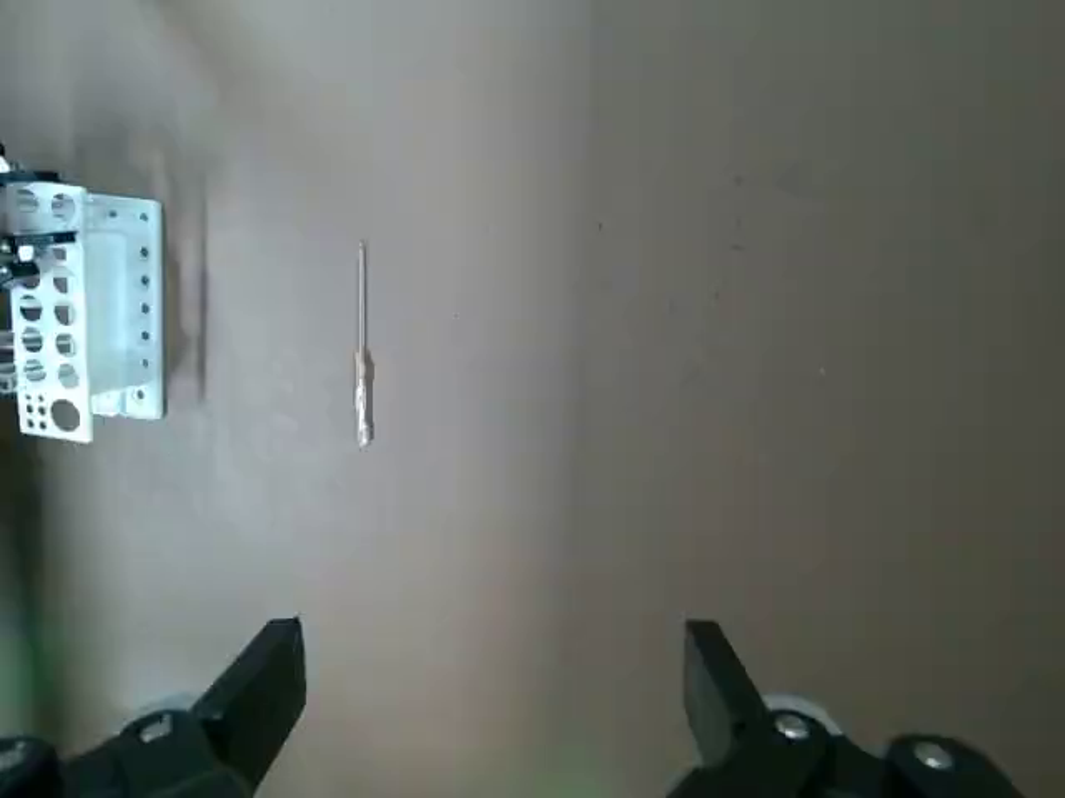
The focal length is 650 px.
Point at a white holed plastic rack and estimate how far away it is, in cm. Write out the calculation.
Location: (84, 339)
Opposite edges: (82, 188), (82, 441)
Size in the image = 441 - 188 = 253 px
Actual size: about 22.0 cm
Depth = focal length * actual size / size in the image = 650 * 22.0 / 253 = 56.5 cm
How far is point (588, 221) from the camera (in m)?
0.571
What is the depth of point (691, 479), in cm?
60.6
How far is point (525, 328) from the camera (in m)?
0.598
